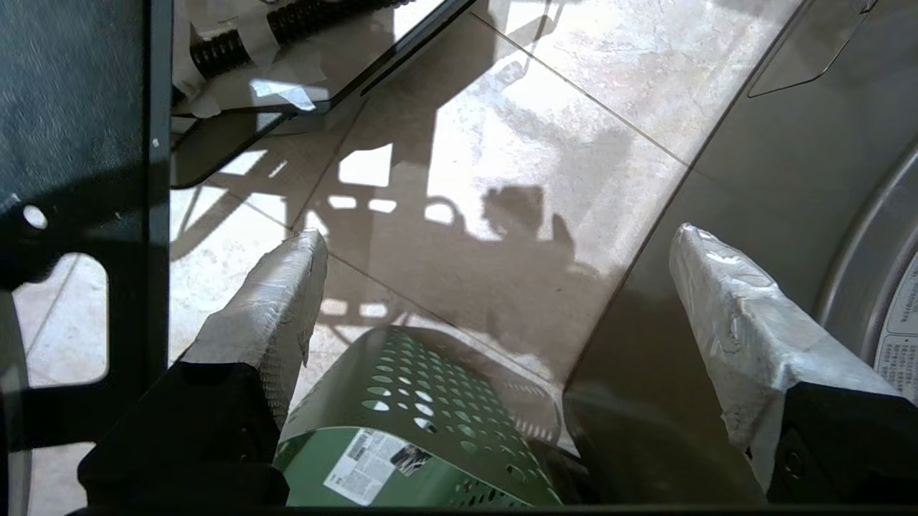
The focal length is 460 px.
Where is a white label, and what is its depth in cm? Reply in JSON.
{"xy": [361, 471], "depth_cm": 65.8}
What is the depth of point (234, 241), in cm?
61.2
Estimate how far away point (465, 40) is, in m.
0.576
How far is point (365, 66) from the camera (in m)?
0.341
